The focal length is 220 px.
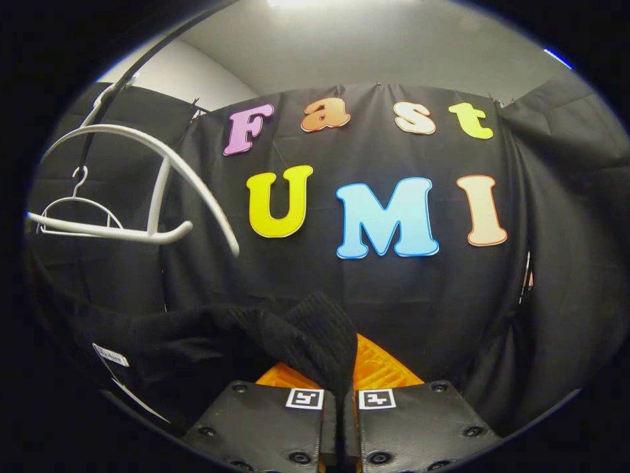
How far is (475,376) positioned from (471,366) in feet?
0.20

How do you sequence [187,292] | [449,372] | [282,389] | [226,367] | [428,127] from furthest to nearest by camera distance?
1. [187,292]
2. [428,127]
3. [449,372]
4. [226,367]
5. [282,389]

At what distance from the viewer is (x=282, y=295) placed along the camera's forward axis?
0.76m

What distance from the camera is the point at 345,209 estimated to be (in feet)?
2.38

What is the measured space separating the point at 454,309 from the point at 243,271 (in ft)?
2.67

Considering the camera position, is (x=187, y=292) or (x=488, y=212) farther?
(x=187, y=292)

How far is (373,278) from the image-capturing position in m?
0.67

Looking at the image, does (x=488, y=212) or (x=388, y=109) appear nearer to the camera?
(x=488, y=212)

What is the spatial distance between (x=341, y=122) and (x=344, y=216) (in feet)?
1.61

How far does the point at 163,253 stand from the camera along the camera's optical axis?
916 millimetres

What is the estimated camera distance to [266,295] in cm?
77.7

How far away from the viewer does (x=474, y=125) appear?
0.60 m

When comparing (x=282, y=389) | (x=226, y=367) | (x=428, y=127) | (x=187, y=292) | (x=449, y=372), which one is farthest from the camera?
(x=187, y=292)

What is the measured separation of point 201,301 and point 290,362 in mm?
961

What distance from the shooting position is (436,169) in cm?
63.5

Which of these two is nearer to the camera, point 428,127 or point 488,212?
point 488,212

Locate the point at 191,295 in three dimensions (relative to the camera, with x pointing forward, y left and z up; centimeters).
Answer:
(86.3, 61.0, -31.4)

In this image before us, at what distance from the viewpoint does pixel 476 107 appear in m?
0.60

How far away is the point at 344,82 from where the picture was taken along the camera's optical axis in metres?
0.90

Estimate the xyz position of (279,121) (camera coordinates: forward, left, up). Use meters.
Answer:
(0.891, 0.192, 0.646)

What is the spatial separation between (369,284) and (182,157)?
48.86 inches

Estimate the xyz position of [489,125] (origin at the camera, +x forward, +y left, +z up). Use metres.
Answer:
(0.573, -0.769, 0.599)

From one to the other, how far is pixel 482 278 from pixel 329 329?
0.71 m
